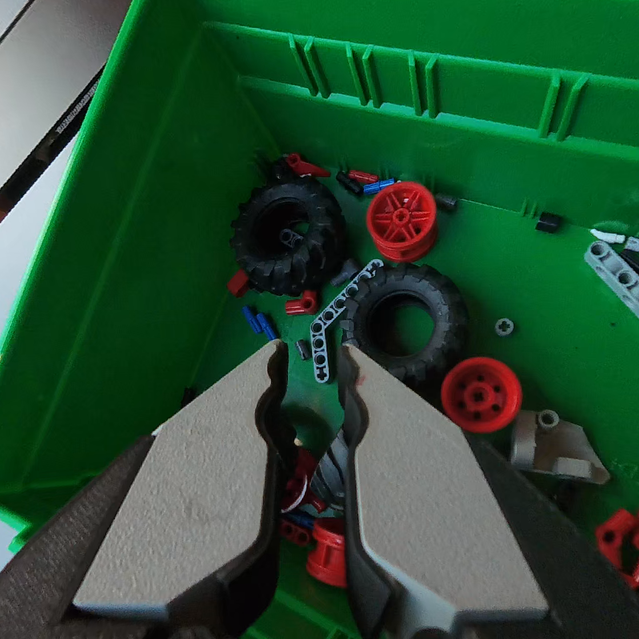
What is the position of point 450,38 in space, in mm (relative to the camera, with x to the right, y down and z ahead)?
(40, -84, 160)

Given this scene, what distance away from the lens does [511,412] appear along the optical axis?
17.9 centimetres

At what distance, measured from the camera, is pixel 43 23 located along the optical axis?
13.95 inches

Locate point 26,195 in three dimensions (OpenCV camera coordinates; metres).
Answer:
(-0.197, -0.078, 0.323)

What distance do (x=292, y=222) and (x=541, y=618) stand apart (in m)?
0.215

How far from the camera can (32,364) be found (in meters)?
0.171

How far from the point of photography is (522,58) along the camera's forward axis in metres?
0.155

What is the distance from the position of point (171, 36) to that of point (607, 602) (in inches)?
8.50

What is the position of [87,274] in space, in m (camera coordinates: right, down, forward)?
(-0.090, -0.015, 0.183)

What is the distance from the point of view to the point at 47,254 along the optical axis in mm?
169

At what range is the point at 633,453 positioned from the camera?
0.181 m

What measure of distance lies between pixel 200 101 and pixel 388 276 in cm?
10.8

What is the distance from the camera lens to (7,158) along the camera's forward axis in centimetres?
33.7

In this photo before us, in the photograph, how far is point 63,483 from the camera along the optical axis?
7.48 inches

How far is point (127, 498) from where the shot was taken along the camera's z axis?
0.250 feet

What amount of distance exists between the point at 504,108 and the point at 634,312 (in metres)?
0.097
